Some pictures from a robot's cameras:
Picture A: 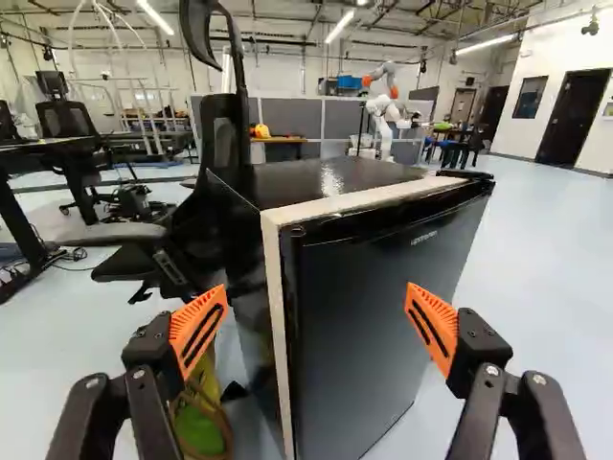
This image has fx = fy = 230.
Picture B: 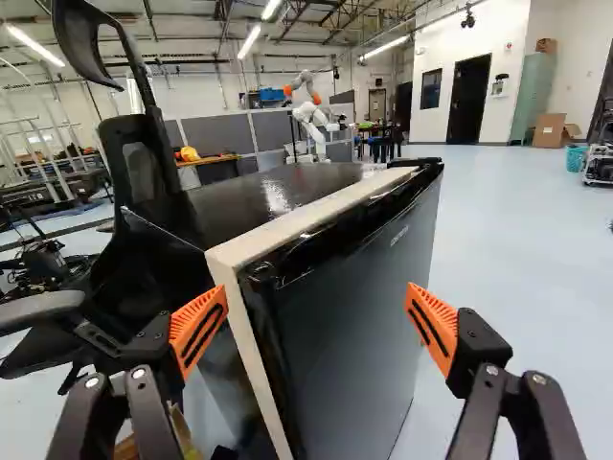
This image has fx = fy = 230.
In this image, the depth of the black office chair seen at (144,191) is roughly 0.5 meters.
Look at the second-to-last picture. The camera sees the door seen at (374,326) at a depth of 0.4 meters.
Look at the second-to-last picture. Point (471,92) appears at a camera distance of 6.6 meters.
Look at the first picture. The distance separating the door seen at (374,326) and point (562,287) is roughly 1.8 meters.
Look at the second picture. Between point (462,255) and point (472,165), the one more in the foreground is point (462,255).
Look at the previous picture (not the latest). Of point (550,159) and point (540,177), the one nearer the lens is point (540,177).
